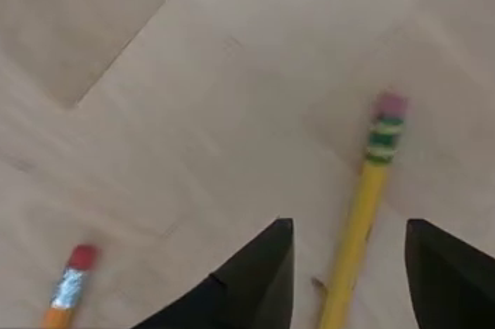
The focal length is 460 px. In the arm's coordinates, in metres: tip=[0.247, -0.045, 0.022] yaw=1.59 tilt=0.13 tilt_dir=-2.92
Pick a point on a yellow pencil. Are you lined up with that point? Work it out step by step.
Yellow pencil: at (348, 272)
Going straight down, the gripper lands at: (341, 193)
Gap right in the picture ≈ 0.003 m
Gap up in the picture ≈ -0.025 m
Picture right, in the arm's axes = (cos(yaw), sin(yaw)) = (cos(1.59), sin(1.59)) = (-0.019, 1.000)
Picture up, in the arm's axes = (-sin(yaw), cos(yaw)) = (-1.000, -0.019)
Move = gap right · picture right + gap up · picture up = 0.003 · (-0.019, 1.000) + (-0.025) · (-1.000, -0.019) = (0.025, 0.003) m
Goal = tip + move = (0.247, -0.045) + (0.025, 0.003) = (0.272, -0.042) m
Distance to move = √(0.025² + 0.003²) = 0.025 m
Lined up (within 0.02 m)? 0.025 ≥ 0.02, so no
